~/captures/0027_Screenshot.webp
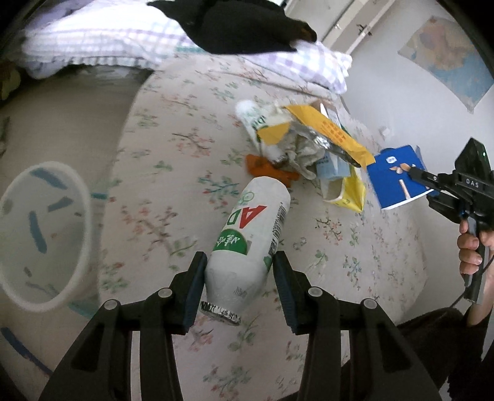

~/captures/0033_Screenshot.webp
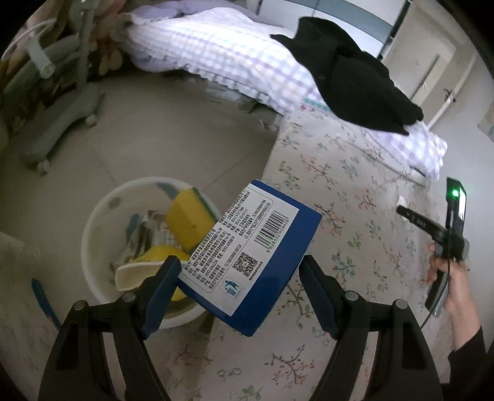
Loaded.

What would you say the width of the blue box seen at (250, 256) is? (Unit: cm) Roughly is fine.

5 cm

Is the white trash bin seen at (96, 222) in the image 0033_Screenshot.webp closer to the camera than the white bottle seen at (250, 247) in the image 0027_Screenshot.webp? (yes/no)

No

